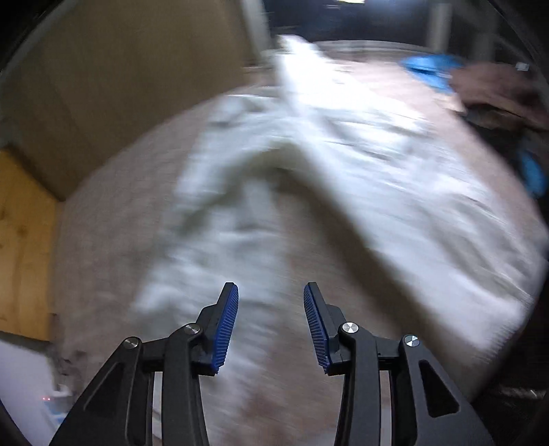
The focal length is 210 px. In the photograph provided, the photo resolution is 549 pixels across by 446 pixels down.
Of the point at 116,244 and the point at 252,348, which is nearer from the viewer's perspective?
the point at 252,348

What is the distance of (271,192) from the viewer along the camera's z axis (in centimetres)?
24.2

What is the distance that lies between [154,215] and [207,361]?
259 millimetres

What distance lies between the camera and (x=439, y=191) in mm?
198

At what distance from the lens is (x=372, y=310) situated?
0.181 metres

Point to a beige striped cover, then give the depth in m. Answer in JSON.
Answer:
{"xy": [113, 220], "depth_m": 0.288}

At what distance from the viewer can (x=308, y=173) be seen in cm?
24.3

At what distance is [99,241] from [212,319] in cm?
33.3

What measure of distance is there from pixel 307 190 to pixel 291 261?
0.086 meters

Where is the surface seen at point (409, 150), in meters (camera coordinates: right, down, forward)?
(0.190, -0.110, 0.231)

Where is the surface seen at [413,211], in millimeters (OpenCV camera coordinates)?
(156, -21, 194)

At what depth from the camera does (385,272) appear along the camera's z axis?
18.7 centimetres

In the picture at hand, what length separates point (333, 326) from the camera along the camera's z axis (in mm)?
79

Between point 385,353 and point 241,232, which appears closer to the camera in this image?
point 385,353

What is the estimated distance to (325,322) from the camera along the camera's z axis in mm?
81

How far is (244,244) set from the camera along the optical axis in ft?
0.717

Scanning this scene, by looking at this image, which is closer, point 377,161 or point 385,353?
point 385,353

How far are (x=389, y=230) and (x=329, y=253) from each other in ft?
0.225

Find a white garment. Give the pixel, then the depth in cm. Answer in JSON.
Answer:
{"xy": [343, 165], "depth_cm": 22.9}
